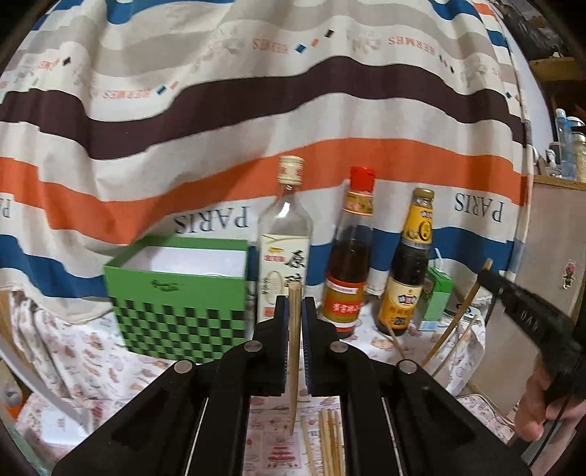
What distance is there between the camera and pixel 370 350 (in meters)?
0.312

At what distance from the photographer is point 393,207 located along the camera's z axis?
308mm

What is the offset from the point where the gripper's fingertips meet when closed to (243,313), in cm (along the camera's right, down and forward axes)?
(-5.2, 4.0, 10.2)

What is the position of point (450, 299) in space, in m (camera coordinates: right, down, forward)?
(0.377, 0.131, 0.426)

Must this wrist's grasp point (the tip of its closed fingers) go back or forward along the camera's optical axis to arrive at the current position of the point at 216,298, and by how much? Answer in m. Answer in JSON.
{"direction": "forward", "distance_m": 0.091}

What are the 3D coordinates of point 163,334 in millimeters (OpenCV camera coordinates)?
(-157, 111, 227)

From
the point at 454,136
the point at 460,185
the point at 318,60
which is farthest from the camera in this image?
the point at 460,185

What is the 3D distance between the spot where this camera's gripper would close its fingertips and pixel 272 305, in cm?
17.6

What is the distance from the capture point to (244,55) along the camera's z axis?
0.199m

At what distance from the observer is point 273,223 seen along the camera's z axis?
27.1 centimetres

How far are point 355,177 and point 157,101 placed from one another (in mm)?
306

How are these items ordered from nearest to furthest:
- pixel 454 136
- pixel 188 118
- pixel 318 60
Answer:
1. pixel 188 118
2. pixel 318 60
3. pixel 454 136

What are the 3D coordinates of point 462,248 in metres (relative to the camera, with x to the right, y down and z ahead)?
(0.332, 0.008, 0.345)

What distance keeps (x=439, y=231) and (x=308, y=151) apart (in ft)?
0.919

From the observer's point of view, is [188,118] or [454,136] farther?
[454,136]

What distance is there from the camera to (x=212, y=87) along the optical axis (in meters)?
0.206

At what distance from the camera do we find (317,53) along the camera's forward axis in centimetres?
24.4

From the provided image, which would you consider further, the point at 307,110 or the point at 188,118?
the point at 307,110

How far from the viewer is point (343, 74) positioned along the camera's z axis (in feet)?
0.794

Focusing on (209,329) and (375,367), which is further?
(209,329)

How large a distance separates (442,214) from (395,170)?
0.144m

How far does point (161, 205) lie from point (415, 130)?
374 mm

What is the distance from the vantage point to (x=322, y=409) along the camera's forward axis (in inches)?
12.92

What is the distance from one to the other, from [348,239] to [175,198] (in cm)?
24.5

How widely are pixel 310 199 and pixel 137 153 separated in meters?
0.244

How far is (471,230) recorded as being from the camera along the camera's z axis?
31.6 cm

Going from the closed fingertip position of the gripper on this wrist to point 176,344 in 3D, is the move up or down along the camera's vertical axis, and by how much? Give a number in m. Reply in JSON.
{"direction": "down", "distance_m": 0.089}
